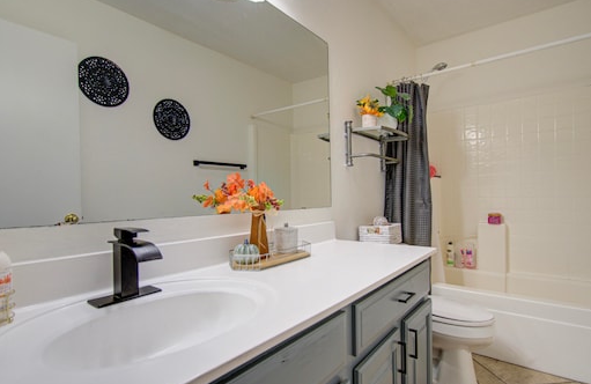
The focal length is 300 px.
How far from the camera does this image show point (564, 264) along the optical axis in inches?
91.2

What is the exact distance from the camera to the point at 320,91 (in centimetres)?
168

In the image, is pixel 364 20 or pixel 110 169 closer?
pixel 110 169

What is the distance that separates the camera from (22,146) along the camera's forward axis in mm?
716

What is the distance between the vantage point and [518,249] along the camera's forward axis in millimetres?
2498

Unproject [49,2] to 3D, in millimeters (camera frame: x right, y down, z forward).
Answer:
(-617, -473, 766)

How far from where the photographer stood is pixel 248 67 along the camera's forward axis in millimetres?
1314

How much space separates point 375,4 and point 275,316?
7.85 feet

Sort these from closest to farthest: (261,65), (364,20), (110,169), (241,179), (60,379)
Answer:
1. (60,379)
2. (110,169)
3. (241,179)
4. (261,65)
5. (364,20)

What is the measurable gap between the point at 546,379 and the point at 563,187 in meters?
1.42

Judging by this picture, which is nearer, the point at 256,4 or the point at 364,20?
the point at 256,4

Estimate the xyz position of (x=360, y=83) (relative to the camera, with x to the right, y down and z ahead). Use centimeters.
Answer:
(43, -72, 204)

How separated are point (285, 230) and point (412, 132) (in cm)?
147

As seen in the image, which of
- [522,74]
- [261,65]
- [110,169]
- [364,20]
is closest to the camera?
[110,169]

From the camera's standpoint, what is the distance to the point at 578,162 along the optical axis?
7.55 feet

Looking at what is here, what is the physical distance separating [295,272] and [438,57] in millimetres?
2767

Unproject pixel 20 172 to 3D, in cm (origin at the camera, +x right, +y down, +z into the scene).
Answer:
(-65, -4, 71)

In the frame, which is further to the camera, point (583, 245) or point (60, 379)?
point (583, 245)

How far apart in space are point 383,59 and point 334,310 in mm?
2178

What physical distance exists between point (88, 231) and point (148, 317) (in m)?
0.28

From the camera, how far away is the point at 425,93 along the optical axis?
7.53 feet

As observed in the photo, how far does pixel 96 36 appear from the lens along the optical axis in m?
0.86

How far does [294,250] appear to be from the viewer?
4.08 feet
